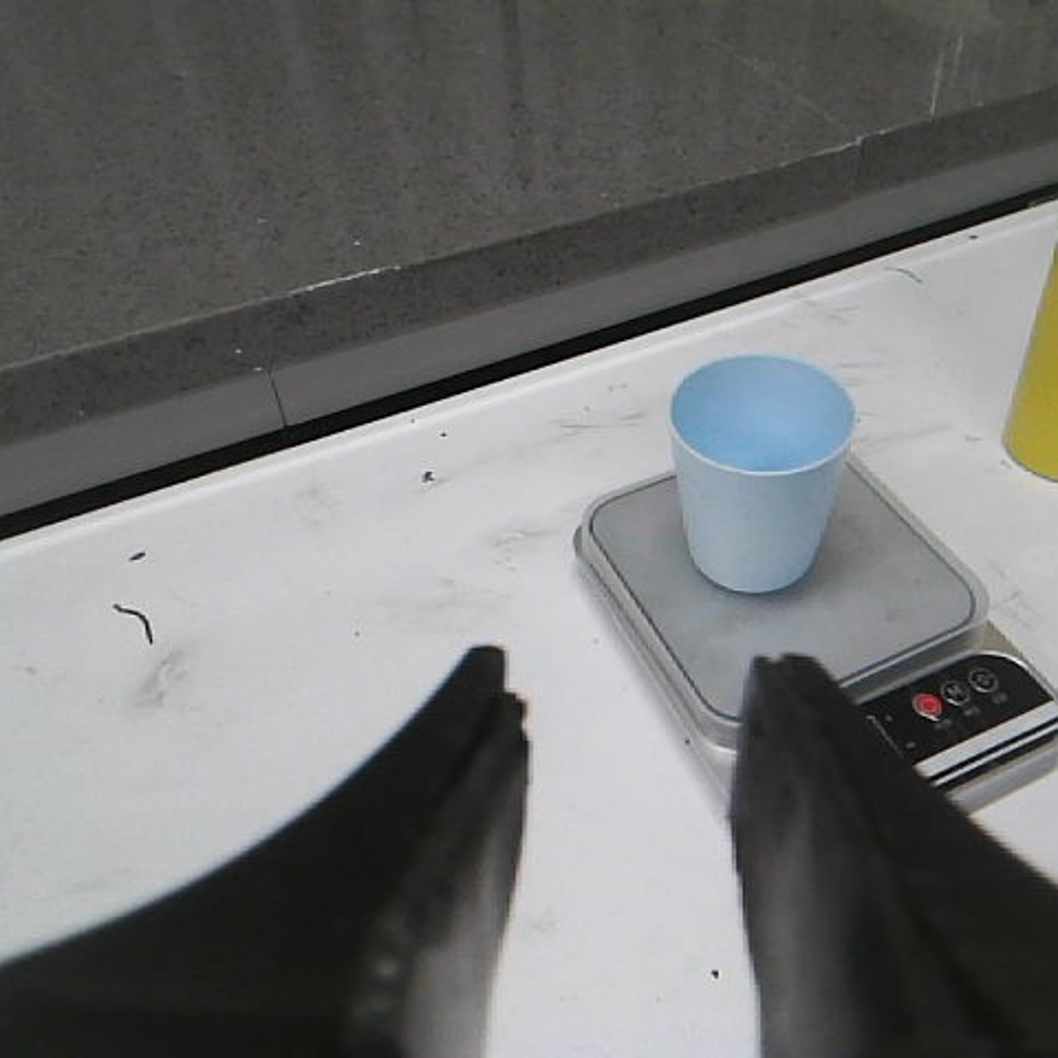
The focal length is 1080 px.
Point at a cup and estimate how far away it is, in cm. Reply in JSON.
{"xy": [763, 424], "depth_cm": 46.6}
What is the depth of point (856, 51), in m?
0.759
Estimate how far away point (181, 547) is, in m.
0.542
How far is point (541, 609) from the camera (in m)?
0.510
